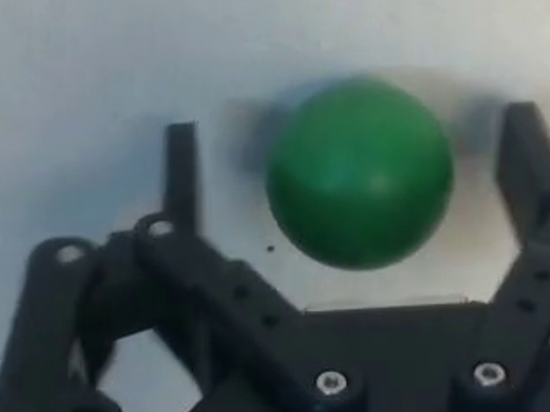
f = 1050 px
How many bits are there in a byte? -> Eight bits
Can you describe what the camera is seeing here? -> A smooth green ball sits on a plain, pale surface between the open fingers of a black gripper. The gripper's linkages and silvery screws fill the lower part of the view, and soft shadows fall around the ball.
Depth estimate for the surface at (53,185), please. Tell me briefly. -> 11.3 inches, roughly.
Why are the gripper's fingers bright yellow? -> They aren't yellow; the gripper's fingers are black.
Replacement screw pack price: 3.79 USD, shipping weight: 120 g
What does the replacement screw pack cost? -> 3.79 USD
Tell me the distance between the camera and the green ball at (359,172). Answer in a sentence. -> It's roughly 9.2 inches from the lens.
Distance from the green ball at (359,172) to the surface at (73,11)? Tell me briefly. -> About 3.1 inches.
